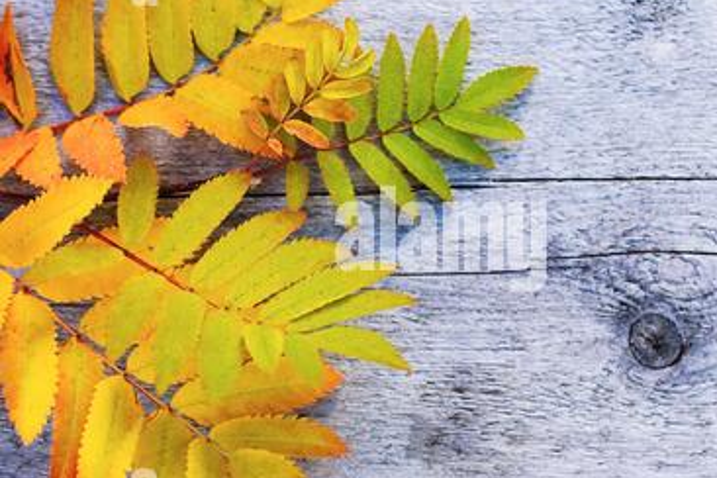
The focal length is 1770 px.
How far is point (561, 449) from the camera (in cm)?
57.2
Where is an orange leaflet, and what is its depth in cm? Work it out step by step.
Location: (96, 147)
Endpoints: (73, 124), (124, 181)
Apparent size = sqrt((124 - 73)^2 + (181 - 124)^2) = 76 px
Actual size: about 2.3 cm
Distance from the camera = focal length * actual size / apparent size = 1770 * 2.3 / 76 = 53.6 cm
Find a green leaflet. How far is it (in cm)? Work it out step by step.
Location: (243, 249)
Endpoints: (192, 285), (300, 214)
Apparent size = sqrt((300 - 192)^2 + (285 - 214)^2) = 129 px
Actual size: about 3.9 cm
Distance from the camera = focal length * actual size / apparent size = 1770 * 3.9 / 129 = 53.5 cm
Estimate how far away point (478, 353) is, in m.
0.57
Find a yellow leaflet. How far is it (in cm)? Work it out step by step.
Location: (255, 394)
Endpoints: (175, 406), (341, 381)
Apparent size = sqrt((341 - 175)^2 + (406 - 381)^2) = 168 px
Actual size: about 5.1 cm
Distance from the camera = focal length * actual size / apparent size = 1770 * 5.1 / 168 = 53.7 cm
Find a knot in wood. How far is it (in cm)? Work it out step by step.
Location: (657, 341)
Endpoints: (635, 322), (676, 361)
Apparent size = sqrt((676 - 635)^2 + (361 - 322)^2) = 57 px
Actual size: about 1.8 cm
Distance from the camera = focal length * actual size / apparent size = 1770 * 1.8 / 57 = 55.9 cm
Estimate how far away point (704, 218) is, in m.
0.57
